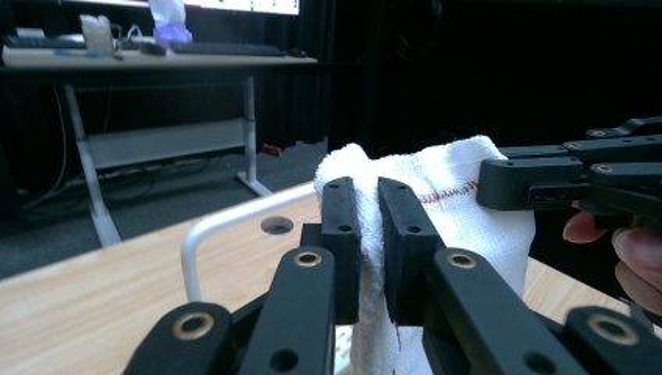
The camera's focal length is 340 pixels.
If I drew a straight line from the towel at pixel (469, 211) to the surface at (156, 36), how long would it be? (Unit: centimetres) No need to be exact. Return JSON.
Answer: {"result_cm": 153}
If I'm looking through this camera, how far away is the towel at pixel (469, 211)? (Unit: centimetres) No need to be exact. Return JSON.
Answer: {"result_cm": 16}
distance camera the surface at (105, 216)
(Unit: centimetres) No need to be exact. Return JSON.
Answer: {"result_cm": 149}
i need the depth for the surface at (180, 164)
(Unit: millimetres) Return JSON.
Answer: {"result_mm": 2106}
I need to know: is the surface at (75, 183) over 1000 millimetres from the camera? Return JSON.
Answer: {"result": true}
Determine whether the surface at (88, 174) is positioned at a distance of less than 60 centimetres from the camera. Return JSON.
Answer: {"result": false}
